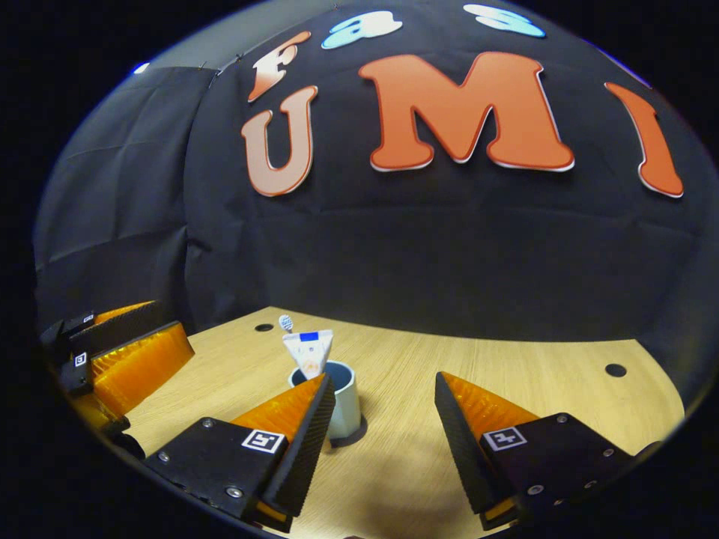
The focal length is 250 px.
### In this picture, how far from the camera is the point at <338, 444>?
Roughly 25.1 centimeters.

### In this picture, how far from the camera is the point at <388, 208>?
Roughly 42.3 centimeters.

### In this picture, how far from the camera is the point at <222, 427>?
Roughly 6.5 centimeters.

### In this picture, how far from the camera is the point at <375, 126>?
Roughly 38.1 centimeters.

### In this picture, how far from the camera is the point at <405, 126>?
Roughly 34.9 centimeters.

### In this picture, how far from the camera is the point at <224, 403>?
Roughly 33.3 centimeters.

